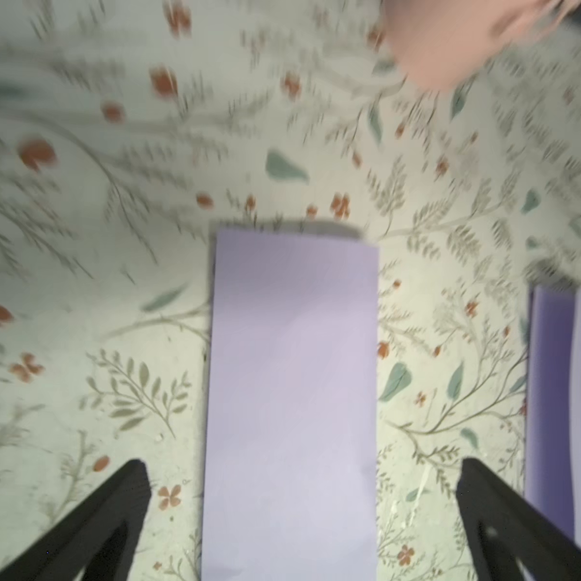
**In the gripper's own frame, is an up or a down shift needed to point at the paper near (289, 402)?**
down

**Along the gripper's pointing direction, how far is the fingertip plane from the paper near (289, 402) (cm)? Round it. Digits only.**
9

